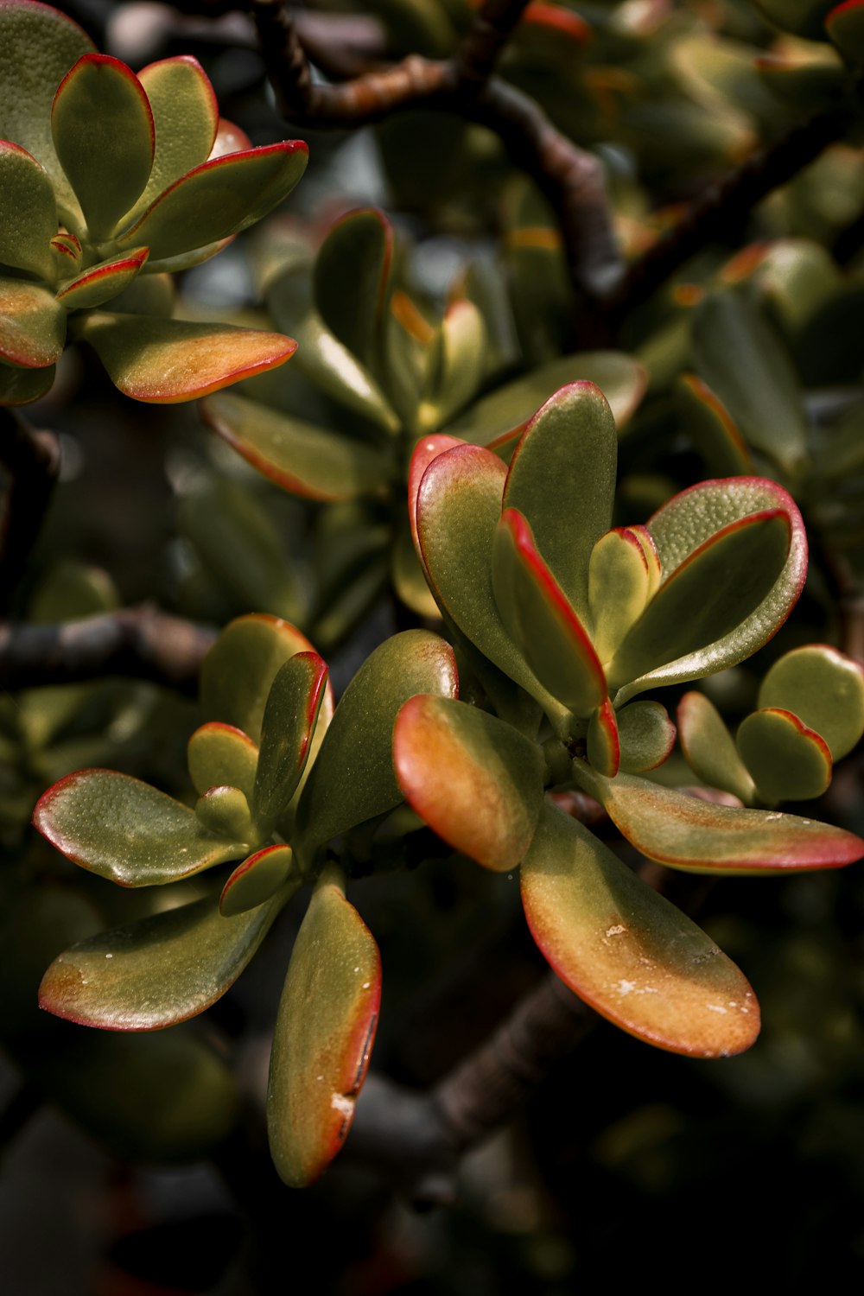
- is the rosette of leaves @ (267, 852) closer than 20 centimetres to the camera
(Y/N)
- N
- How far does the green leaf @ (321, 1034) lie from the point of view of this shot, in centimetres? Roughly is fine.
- Approx. 23 centimetres
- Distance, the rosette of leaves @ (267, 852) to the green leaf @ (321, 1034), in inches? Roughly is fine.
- Approx. 1 inch
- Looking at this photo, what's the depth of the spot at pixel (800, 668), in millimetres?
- Approx. 266 millimetres
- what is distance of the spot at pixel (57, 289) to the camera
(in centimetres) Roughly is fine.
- Approx. 27 centimetres
